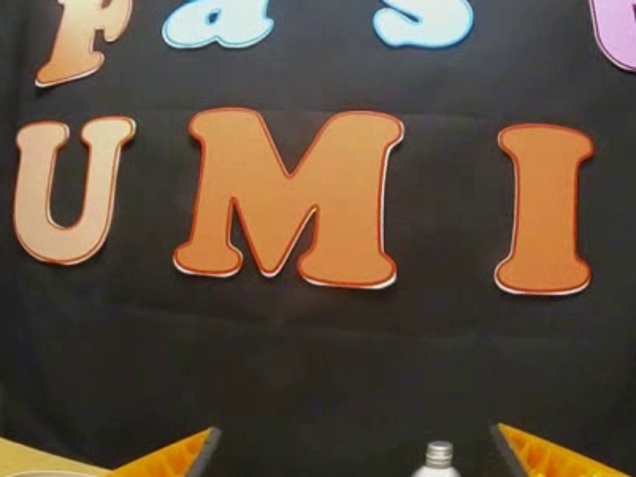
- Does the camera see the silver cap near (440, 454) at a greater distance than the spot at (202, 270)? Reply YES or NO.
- NO
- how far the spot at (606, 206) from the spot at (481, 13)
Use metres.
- It's about 0.509 metres.
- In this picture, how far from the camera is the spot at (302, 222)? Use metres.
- Estimated at 0.897 metres.
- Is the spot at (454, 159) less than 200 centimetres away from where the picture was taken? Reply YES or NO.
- YES
